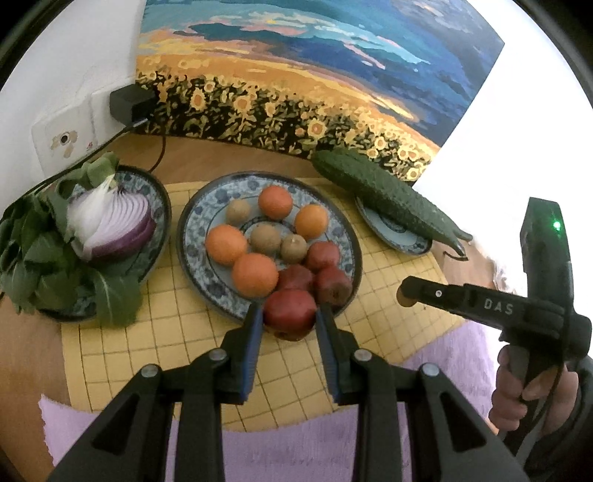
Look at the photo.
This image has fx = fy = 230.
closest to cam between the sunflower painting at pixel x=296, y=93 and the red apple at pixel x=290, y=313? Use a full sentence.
Between the sunflower painting at pixel x=296, y=93 and the red apple at pixel x=290, y=313, the lens is nearest to the red apple.

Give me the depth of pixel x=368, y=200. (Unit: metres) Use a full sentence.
From the viewpoint of this photo, pixel x=368, y=200 is 0.269 metres away.

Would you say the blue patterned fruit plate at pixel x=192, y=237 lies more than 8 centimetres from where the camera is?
yes

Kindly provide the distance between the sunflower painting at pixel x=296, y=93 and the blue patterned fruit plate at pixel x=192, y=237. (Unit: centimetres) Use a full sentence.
The distance of the sunflower painting at pixel x=296, y=93 from the blue patterned fruit plate at pixel x=192, y=237 is about 22.7 centimetres.

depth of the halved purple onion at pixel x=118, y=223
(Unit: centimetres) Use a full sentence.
The camera is separated from the halved purple onion at pixel x=118, y=223 by 12.7 centimetres.

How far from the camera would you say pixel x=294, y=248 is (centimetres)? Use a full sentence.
From where the picture was taken, pixel x=294, y=248 is about 19.6 centimetres away.

